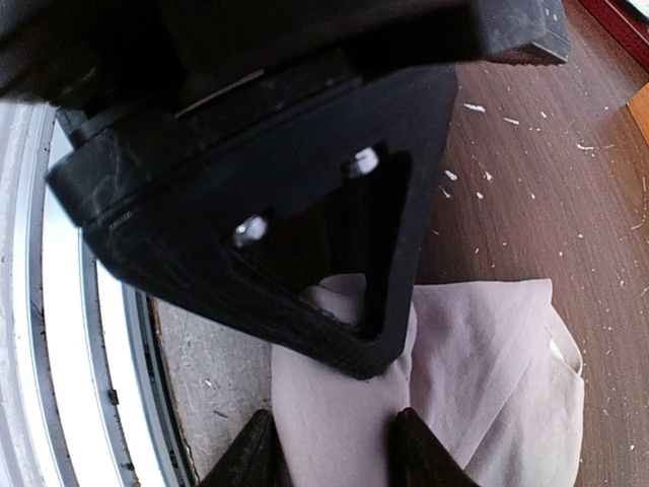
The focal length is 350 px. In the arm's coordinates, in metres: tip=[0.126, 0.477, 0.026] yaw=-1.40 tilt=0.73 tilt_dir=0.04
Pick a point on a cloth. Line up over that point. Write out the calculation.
Cloth: at (488, 369)
Spot straight below the gripper: (334, 426)
Offset right in the image ~ 0.057 m
Offset up in the image ~ 0.013 m
Image right, in the arm's axes = (cos(yaw), sin(yaw)) = (cos(-1.40), sin(-1.40)) = (0.170, -0.985)
Image up, in the arm's axes = (-sin(yaw), cos(yaw)) = (0.985, 0.170)
Move = offset right * image right + offset up * image up = 0.057 * (0.170, -0.985) + 0.013 * (0.985, 0.170) = (0.022, -0.054) m
Goal = tip + move = (0.126, 0.477) + (0.022, -0.054) = (0.148, 0.423) m
Distance to move = sqrt(0.022**2 + (-0.054)**2) = 0.058 m
Lined up to begin with (within 0.02 m)? 0.058 >= 0.02, so no
